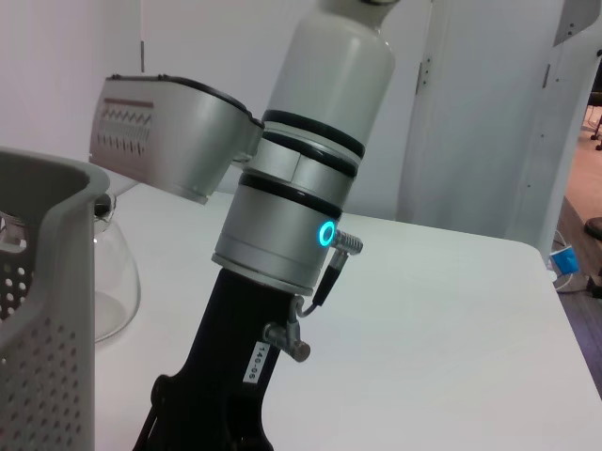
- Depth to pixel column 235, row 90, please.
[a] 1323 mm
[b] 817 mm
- [b]
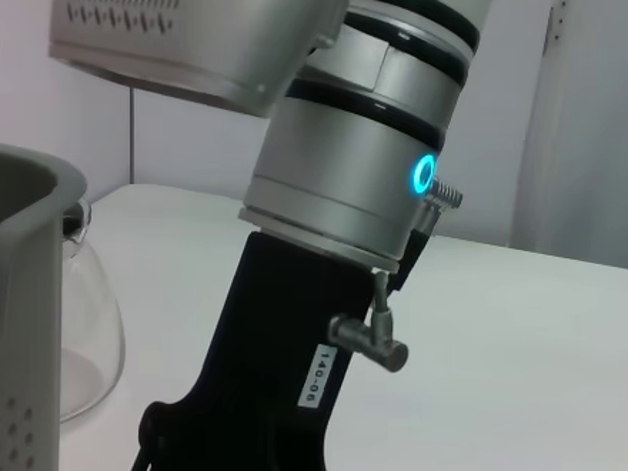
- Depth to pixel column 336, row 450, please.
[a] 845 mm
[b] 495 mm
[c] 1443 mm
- [b]
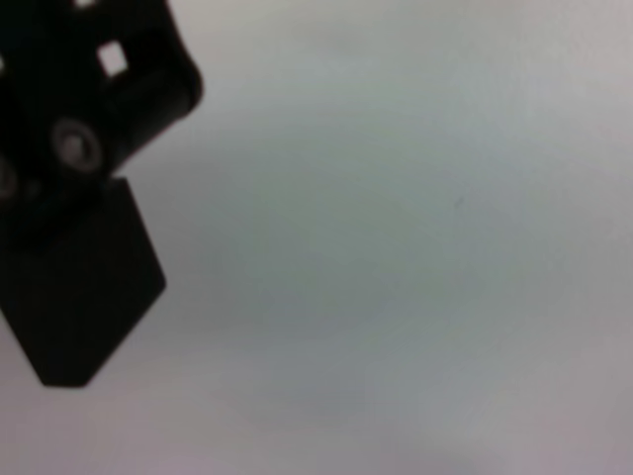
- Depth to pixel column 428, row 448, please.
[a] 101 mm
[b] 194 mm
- [b]
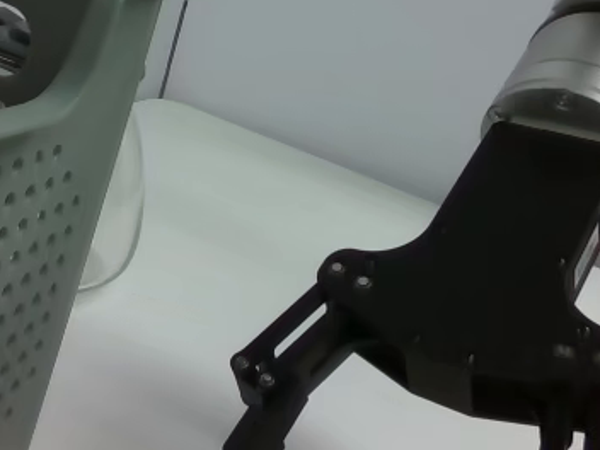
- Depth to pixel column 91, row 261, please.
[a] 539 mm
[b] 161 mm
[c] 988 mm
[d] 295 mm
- [a]
